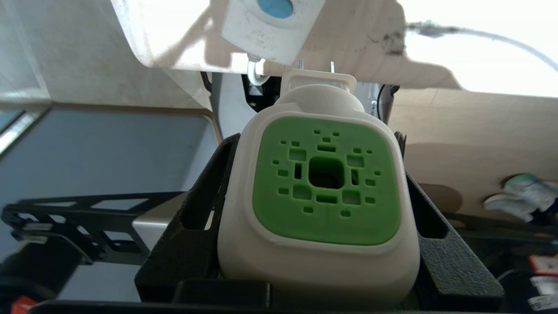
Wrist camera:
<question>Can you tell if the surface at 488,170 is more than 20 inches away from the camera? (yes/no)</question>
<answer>Yes</answer>
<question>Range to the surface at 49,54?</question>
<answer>~47.9 inches</answer>
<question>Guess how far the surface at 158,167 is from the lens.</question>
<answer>~45.5 inches</answer>
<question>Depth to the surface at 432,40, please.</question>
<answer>~8.5 inches</answer>
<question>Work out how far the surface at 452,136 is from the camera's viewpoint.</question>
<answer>~39.9 inches</answer>
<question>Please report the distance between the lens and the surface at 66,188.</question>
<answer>~41.3 inches</answer>
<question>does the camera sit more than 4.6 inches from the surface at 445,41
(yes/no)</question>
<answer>Yes</answer>
